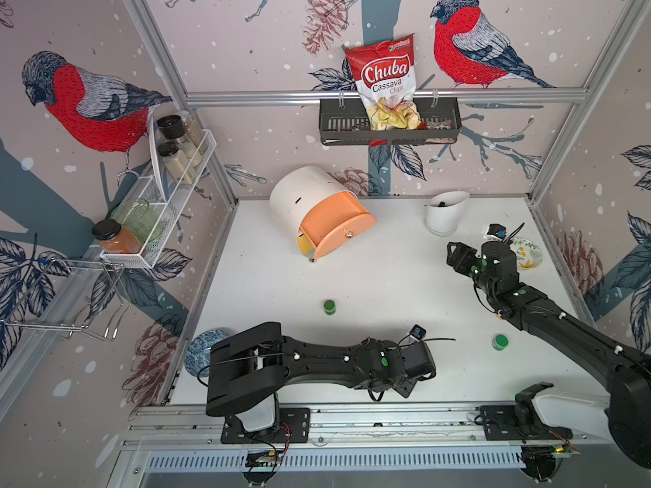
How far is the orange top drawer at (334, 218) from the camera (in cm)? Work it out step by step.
Actual span ≈ 13.8 cm
Edge pixels: (322, 197), (347, 239)
Apparent span = sqrt((347 - 322)^2 + (239 - 197)^2) = 49 px
Focal length ≈ 320 px
Distance from the camera = focal length * actual span / apparent span = 320 * 13.8 / 49 = 90.1 cm
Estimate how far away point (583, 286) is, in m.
1.010
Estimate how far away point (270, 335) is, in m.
0.456
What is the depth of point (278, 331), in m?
0.470
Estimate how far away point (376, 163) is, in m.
1.177
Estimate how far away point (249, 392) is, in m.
0.415
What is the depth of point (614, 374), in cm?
43.8
